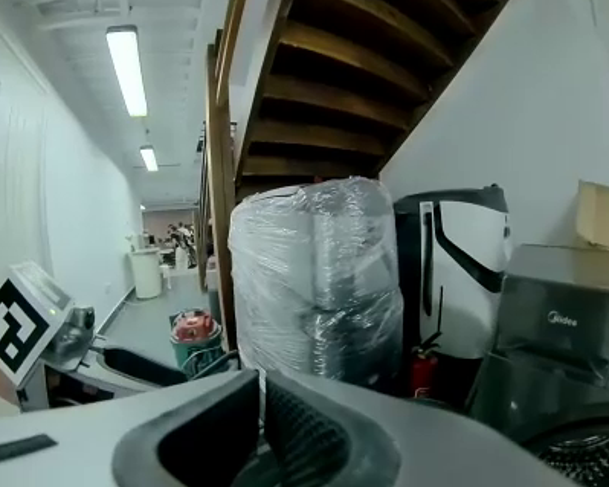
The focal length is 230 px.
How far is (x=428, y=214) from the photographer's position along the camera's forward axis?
1139 mm

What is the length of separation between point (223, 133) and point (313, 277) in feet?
3.919

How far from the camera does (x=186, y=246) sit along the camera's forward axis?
3.613m

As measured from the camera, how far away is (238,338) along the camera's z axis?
3.533 ft

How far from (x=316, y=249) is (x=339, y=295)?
0.163m

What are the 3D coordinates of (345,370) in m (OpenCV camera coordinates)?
(0.148, 0.421, 0.717)

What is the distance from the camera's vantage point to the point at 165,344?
167.4 centimetres

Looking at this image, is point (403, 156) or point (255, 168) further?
point (403, 156)

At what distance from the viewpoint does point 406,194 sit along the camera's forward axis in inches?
69.81

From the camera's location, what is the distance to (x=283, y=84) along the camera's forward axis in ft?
3.506

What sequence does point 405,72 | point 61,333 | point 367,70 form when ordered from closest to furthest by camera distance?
point 61,333
point 367,70
point 405,72

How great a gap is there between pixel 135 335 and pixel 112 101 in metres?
2.548

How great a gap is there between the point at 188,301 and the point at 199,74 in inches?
105.21

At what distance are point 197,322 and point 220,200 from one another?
0.773 metres

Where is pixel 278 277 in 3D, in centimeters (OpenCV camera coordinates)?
(-8.5, 11.2, 75.5)

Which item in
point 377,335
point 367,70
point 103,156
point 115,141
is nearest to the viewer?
point 377,335

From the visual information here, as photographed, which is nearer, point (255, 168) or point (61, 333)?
point (61, 333)

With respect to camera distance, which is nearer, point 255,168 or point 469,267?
point 469,267

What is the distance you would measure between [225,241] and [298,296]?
34.26 inches

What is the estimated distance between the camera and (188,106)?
7.561ft

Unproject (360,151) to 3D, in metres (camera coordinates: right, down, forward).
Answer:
(0.436, -0.688, 1.691)

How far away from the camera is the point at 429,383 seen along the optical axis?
2.531 feet

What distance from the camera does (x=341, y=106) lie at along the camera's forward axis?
4.184ft
